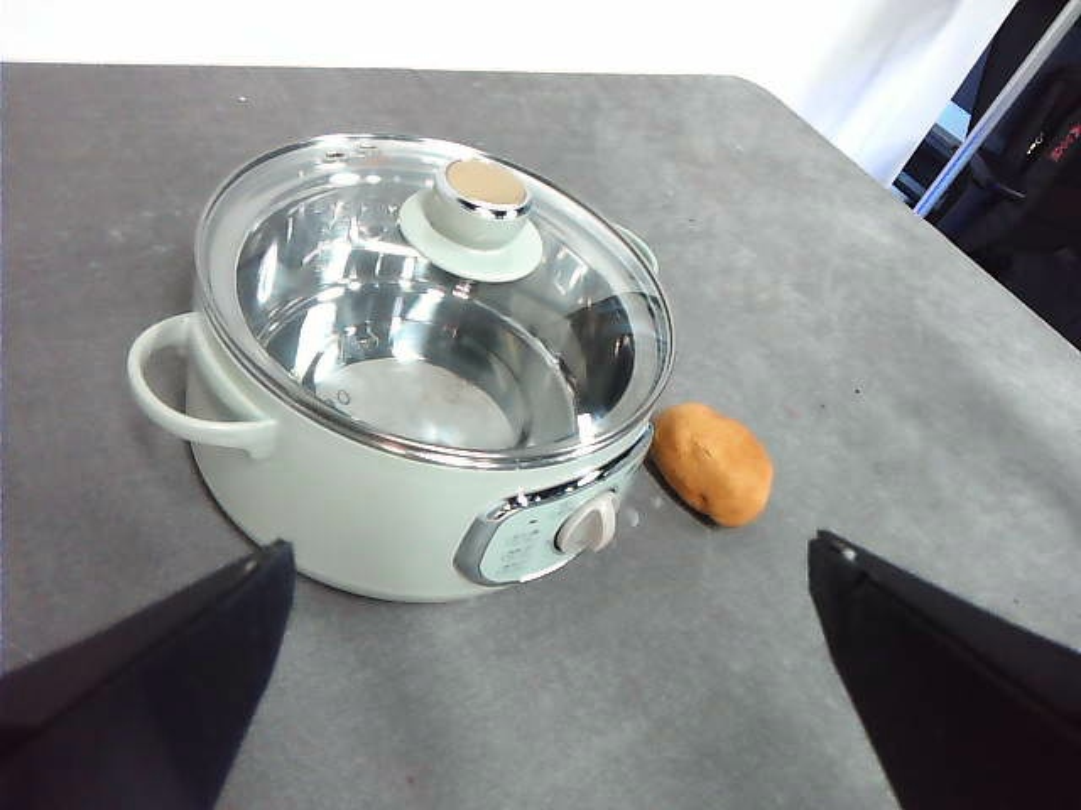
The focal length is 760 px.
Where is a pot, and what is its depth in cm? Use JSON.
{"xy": [426, 341], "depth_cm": 50.5}
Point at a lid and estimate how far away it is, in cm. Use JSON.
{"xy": [343, 260], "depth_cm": 44.3}
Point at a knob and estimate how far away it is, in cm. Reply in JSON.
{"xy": [586, 530], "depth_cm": 37.2}
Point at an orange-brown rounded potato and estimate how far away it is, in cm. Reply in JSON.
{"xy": [715, 463], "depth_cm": 49.9}
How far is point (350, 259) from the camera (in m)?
0.446
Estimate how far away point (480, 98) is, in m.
0.841
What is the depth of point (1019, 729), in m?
0.084
